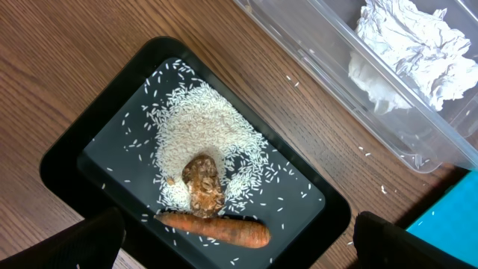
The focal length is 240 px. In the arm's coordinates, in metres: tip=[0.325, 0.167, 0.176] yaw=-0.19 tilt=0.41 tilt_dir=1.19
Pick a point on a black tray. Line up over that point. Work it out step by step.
Black tray: at (77, 160)
Where the gripper would land: (226, 156)
Offset right in the picture ~ -0.161 m
Offset up in the picture ~ -0.004 m
Picture right, in the arm's axes = (cos(yaw), sin(yaw)) = (cos(-0.19), sin(-0.19)) = (0.982, -0.189)
Picture up, in the arm's axes = (-sin(yaw), cos(yaw)) = (0.189, 0.982)
Move = offset right * picture right + offset up * picture up = -0.161 * (0.982, -0.189) + (-0.004) * (0.189, 0.982) = (-0.159, 0.027) m
Target = tip + move = (0.325, 0.167) + (-0.159, 0.027) = (0.166, 0.194) m
Distance to move = sqrt((-0.159)**2 + 0.027**2) = 0.161 m
Lined up before moving (within 0.02 m)? 0.161 >= 0.02, so no
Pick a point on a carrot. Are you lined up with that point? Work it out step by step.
Carrot: at (246, 234)
Where the gripper would land: (226, 156)
Offset right in the picture ~ 0.022 m
Offset up in the picture ~ -0.080 m
Picture right, in the arm's axes = (cos(yaw), sin(yaw)) = (cos(-0.19), sin(-0.19)) = (0.982, -0.189)
Picture up, in the arm's axes = (-sin(yaw), cos(yaw)) = (0.189, 0.982)
Move = offset right * picture right + offset up * picture up = 0.022 * (0.982, -0.189) + (-0.080) * (0.189, 0.982) = (0.006, -0.083) m
Target = tip + move = (0.325, 0.167) + (0.006, -0.083) = (0.331, 0.084) m
Distance to move = sqrt(0.006**2 + (-0.083)**2) = 0.083 m
Lined up (within 0.02 m)? 0.083 >= 0.02, so no
